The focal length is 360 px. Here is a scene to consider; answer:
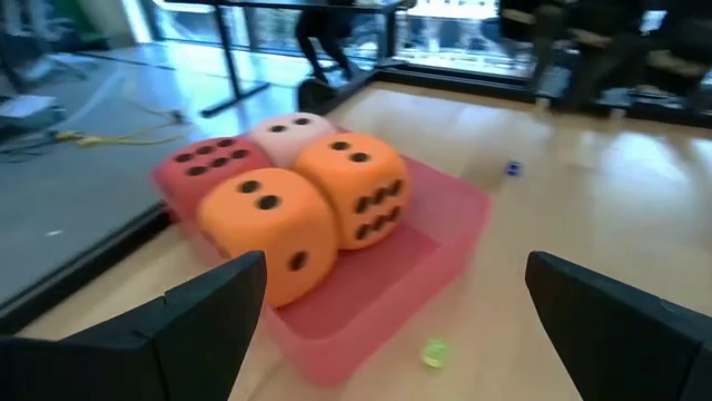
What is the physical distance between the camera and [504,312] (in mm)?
285

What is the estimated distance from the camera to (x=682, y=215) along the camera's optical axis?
361mm

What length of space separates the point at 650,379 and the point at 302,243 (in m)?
0.215

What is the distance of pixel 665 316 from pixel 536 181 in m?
0.382

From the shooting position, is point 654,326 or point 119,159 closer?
point 654,326

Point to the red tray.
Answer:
(446, 241)

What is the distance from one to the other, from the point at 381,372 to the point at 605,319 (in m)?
0.204

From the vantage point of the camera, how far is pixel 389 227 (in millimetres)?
330

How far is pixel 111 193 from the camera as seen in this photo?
1.964m

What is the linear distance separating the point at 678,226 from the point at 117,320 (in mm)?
453

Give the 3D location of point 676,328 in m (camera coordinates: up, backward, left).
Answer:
(-0.022, -0.062, -0.055)

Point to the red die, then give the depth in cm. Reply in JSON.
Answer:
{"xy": [200, 165], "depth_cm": 29.9}

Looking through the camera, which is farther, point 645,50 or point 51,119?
point 51,119

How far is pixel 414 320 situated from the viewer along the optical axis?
0.284 m

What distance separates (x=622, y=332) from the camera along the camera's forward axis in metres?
0.072

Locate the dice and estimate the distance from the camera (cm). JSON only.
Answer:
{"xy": [288, 195], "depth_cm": 25.9}

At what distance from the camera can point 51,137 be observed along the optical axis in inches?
98.84

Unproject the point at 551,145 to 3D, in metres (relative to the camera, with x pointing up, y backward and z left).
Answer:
(0.079, -0.484, -0.260)

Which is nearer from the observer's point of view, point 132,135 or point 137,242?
point 137,242

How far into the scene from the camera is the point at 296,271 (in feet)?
0.879
